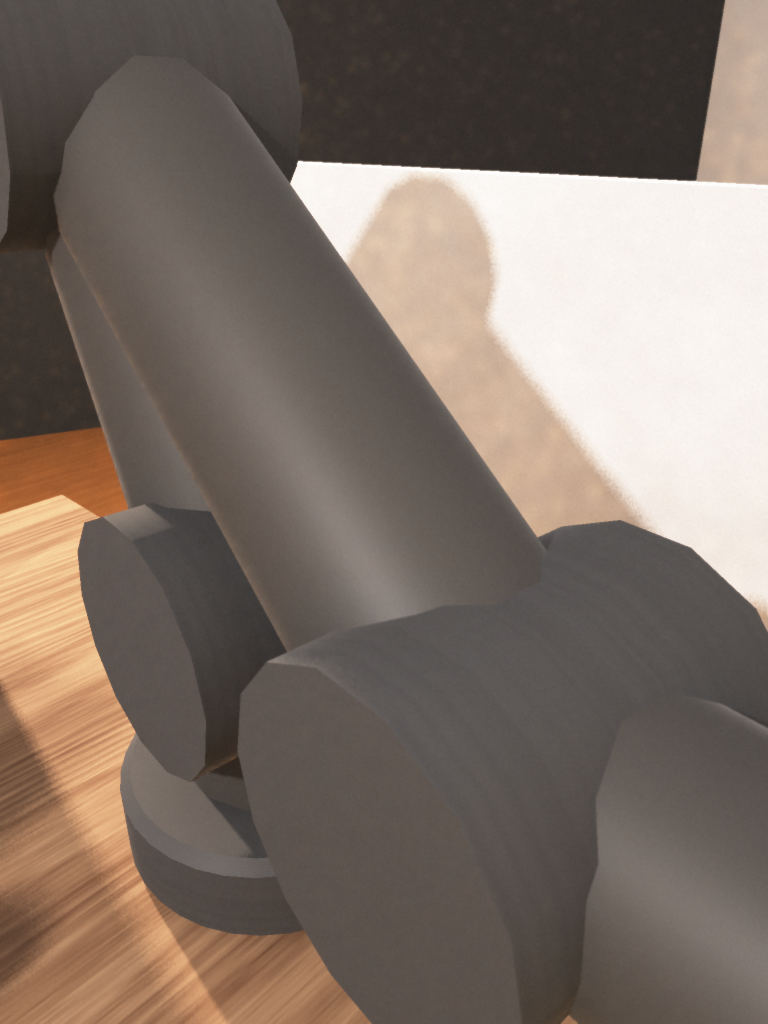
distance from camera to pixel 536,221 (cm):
39
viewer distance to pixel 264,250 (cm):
20
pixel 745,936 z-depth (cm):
12
